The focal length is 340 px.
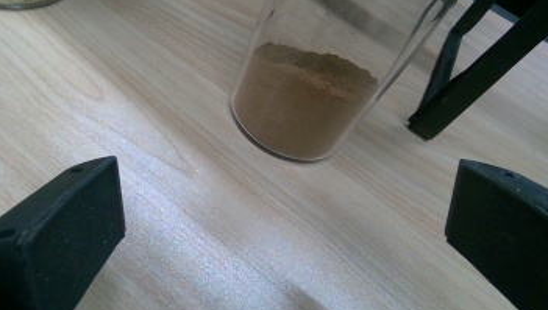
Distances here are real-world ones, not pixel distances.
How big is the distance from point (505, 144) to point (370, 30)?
0.586 ft

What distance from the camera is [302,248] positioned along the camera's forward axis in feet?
0.41

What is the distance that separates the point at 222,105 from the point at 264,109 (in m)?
0.03

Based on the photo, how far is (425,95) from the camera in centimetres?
23.1

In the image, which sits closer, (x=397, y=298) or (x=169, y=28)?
(x=397, y=298)

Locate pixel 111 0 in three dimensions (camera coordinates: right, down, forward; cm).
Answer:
(-8.8, -8.4, 17.6)

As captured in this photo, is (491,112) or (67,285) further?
(491,112)

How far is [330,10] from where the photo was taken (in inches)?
4.12

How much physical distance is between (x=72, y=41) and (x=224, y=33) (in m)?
0.08

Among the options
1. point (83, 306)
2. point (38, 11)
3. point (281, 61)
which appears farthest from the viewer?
point (38, 11)

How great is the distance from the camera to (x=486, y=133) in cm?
23.2

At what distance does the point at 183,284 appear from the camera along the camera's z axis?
0.10 meters

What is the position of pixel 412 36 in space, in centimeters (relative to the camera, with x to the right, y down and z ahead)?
(4.5, -3.8, 11.0)

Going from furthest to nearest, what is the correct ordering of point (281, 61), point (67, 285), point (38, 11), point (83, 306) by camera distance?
point (38, 11) > point (281, 61) > point (83, 306) > point (67, 285)

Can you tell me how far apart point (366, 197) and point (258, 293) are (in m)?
0.07

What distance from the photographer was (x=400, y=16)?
10.3cm

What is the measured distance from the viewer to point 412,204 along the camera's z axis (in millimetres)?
162

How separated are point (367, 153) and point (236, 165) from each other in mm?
72

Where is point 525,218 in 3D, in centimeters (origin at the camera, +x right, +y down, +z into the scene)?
(5.1, 1.3, 7.2)

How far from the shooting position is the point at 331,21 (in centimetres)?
10.6

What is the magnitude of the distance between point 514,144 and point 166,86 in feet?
0.75

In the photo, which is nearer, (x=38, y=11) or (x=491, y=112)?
(x=38, y=11)

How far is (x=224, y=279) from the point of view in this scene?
108 millimetres
